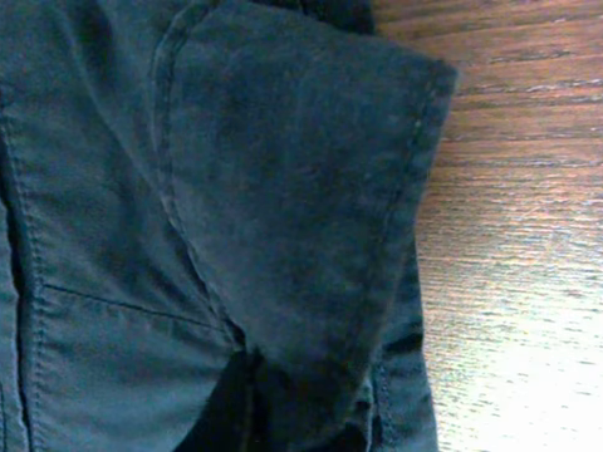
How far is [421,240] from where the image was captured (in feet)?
0.352

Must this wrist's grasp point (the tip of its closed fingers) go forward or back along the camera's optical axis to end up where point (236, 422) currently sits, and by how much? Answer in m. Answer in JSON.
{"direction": "back", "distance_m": 0.033}

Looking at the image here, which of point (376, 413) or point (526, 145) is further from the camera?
point (376, 413)

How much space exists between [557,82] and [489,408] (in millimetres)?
82

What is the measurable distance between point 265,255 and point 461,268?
49 mm

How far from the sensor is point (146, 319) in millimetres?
132

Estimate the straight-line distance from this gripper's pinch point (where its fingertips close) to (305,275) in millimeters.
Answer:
25

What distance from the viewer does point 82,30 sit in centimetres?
11.6

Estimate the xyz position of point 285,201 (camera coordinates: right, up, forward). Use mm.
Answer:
(-4, 6, 97)

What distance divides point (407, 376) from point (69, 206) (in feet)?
0.394

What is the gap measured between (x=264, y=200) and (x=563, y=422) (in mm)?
93

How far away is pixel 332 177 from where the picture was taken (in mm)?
94

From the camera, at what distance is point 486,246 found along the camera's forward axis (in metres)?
0.103

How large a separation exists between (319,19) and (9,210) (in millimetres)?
126

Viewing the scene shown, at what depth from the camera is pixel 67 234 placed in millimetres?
135

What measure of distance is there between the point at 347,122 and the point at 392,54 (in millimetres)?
17

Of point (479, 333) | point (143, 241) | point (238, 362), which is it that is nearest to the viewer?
point (238, 362)

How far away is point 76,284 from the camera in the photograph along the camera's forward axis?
139mm

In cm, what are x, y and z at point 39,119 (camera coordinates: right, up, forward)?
(-8.8, 3.6, 12.8)

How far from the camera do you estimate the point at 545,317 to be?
0.103 m

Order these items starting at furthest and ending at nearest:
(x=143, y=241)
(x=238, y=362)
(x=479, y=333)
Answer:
(x=143, y=241) > (x=479, y=333) > (x=238, y=362)

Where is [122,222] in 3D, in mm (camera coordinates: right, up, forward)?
(-59, 1, 129)

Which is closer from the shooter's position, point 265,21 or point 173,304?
point 265,21

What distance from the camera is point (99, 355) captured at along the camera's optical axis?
0.140 meters

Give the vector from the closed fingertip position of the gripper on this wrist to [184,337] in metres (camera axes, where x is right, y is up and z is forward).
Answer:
(-0.029, -0.002, 0.035)

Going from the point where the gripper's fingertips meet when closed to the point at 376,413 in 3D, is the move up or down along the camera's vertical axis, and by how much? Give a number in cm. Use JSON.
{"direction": "down", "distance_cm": 1.9}
